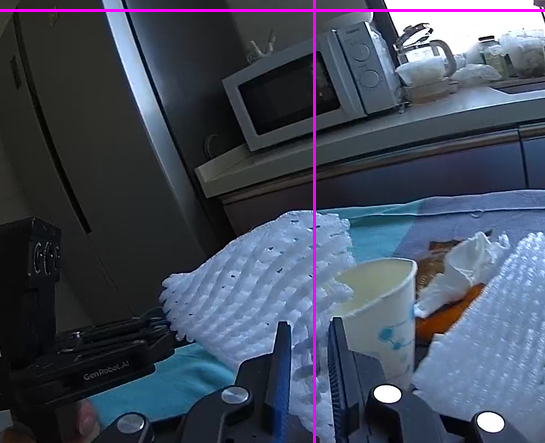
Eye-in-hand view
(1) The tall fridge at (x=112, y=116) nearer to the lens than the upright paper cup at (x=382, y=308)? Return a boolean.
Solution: false
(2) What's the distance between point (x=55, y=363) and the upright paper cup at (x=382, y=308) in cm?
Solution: roughly 17.2 cm
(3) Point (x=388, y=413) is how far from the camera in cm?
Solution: roughly 6.6 cm
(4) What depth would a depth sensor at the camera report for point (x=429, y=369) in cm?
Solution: roughly 13.2 cm
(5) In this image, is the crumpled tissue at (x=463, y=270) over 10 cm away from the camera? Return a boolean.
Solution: true
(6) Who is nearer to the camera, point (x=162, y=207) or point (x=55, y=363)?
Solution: point (x=55, y=363)
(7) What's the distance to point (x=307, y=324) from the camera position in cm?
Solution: roughly 13.3 cm
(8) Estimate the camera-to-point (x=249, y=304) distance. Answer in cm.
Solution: roughly 15.0 cm
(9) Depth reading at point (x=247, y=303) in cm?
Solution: roughly 15.0 cm
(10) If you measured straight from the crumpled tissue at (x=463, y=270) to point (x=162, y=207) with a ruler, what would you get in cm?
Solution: roughly 77.7 cm
